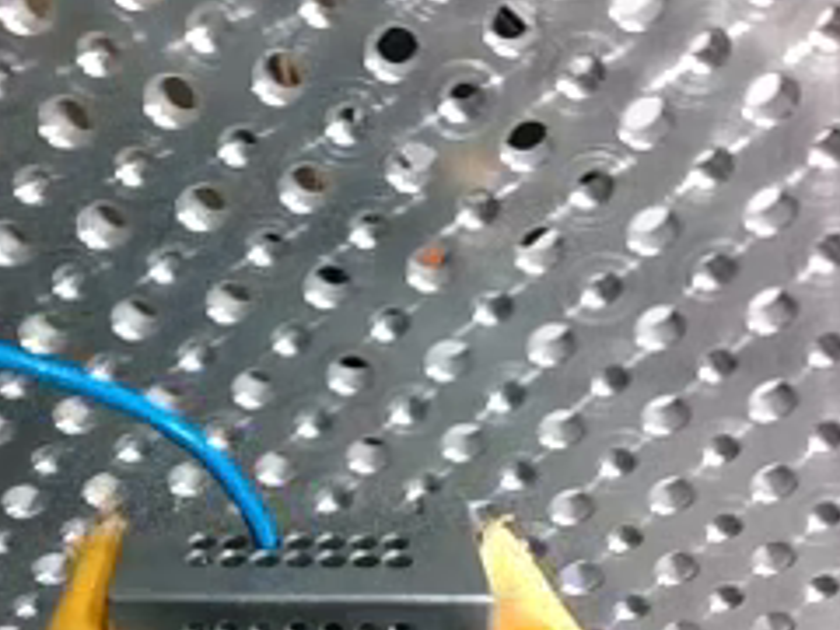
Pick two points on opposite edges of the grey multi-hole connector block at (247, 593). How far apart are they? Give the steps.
True size: about 4.1 cm
Edges: (109, 599), (487, 585)
Apparent size = sqrt((487 - 109)^2 + (599 - 585)^2) = 378 px
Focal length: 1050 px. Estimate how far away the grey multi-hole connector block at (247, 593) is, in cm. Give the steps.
Distance = focal length * true size / apparent size = 1050 * 4.1 / 378 = 11.4 cm
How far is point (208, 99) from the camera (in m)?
0.19
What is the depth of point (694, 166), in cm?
18.5
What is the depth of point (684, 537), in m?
0.23
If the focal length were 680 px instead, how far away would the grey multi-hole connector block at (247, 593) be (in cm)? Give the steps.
Distance = focal length * true size / apparent size = 680 * 4.1 / 378 = 7.4 cm
